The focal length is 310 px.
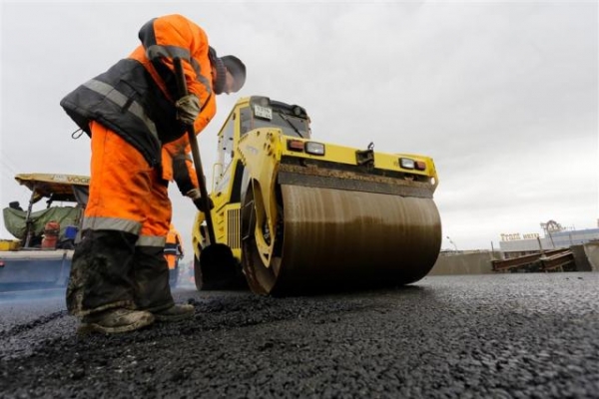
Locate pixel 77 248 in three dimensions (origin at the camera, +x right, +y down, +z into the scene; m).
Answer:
(-1.07, 0.24, 1.48)

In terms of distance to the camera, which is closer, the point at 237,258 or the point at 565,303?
the point at 565,303

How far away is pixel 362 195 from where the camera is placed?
7.74ft

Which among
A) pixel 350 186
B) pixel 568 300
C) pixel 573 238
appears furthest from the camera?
pixel 573 238

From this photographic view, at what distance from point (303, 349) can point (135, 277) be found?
126 cm

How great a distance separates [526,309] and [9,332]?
100 inches

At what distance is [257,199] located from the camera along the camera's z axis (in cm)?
242

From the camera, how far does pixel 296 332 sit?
1187mm

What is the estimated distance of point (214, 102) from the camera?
224 cm

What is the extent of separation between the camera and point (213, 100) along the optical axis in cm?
221

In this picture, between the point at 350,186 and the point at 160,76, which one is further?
the point at 350,186

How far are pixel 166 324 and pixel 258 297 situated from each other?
2.80 ft

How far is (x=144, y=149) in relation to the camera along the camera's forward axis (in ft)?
5.47

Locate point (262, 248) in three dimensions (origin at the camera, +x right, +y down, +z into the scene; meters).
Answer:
(-0.28, 0.38, 2.34)

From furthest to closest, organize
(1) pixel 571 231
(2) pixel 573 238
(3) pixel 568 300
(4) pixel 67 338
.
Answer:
(1) pixel 571 231 > (2) pixel 573 238 > (3) pixel 568 300 > (4) pixel 67 338

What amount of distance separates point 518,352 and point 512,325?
1.08ft

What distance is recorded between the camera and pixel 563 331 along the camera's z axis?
3.17 ft

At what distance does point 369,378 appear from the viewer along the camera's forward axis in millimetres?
728

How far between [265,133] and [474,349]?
192 cm

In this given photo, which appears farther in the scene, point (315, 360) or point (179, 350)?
point (179, 350)

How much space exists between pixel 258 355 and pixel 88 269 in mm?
1019

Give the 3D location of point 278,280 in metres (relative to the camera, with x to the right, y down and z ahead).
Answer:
(-0.15, 0.56, 2.13)

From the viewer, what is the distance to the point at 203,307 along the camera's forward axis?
2.06 meters
